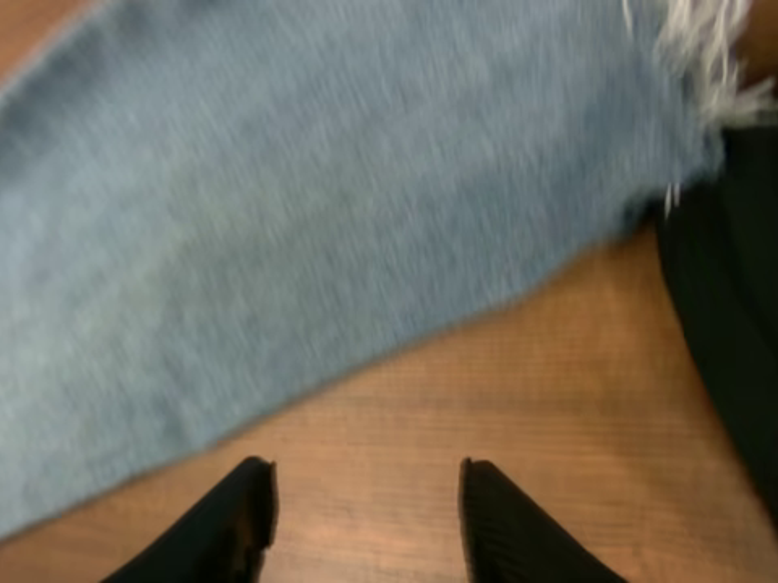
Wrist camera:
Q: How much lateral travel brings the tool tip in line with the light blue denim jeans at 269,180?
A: Estimate: 0.033 meters left.
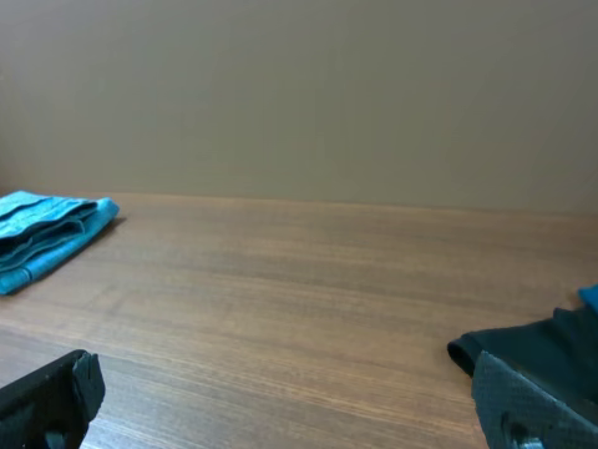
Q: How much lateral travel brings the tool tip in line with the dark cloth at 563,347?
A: Estimate: 0.222 meters right.
